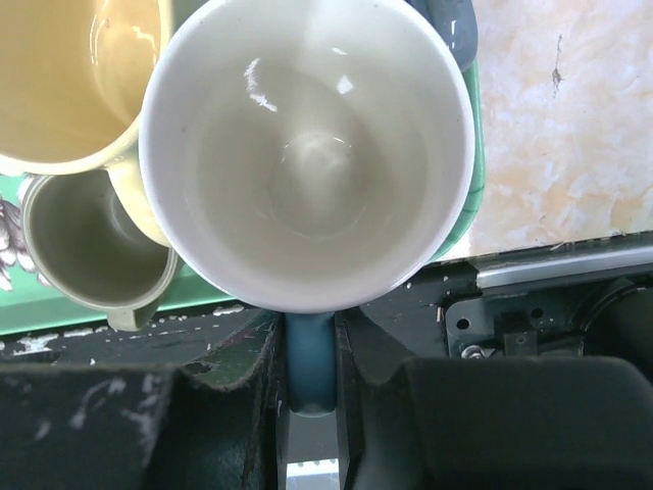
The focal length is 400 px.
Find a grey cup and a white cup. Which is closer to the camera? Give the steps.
Grey cup: pixel (85, 244), depth ≈ 18.8 cm
White cup: pixel (307, 142), depth ≈ 14.2 cm
Depths: 14.2 < 18.8
Closer to the camera: white cup
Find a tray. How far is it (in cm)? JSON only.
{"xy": [33, 305], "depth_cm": 23.4}
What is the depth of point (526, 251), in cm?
21.7
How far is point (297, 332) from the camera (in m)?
0.113
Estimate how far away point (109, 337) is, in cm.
24.5
